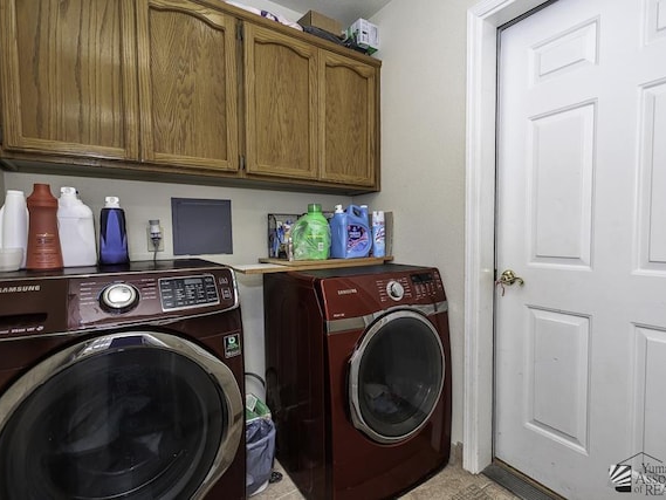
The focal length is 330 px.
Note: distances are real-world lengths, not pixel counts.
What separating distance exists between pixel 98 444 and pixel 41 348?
346mm

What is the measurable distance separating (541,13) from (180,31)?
1.52 metres

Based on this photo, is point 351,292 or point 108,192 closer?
point 351,292

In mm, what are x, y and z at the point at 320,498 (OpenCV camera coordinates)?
(-50, 1016, 1338)

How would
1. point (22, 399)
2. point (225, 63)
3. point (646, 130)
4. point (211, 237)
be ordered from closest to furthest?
1. point (22, 399)
2. point (646, 130)
3. point (225, 63)
4. point (211, 237)

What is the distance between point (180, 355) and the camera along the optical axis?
1053 millimetres

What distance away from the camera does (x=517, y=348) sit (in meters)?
1.50

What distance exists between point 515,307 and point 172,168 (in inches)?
65.7

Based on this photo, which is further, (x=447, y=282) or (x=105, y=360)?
(x=447, y=282)

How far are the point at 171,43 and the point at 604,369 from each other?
217cm

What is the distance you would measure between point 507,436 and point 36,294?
1938 mm

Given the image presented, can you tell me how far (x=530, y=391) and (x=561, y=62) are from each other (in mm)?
1424

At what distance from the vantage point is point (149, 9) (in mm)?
1328

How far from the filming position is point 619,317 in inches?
46.0

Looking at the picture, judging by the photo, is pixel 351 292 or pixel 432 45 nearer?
pixel 351 292

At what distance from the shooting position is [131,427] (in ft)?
3.44

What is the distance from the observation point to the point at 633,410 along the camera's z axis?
45.1 inches

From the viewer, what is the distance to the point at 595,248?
1224 mm

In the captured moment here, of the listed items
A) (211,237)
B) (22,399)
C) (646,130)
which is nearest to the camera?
(22,399)

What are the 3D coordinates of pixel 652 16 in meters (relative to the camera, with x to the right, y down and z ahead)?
(1.08, -0.79, 1.06)

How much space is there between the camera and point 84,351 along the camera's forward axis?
926mm

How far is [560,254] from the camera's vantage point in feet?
4.36

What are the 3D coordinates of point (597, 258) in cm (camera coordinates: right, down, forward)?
(102, 3, 122)
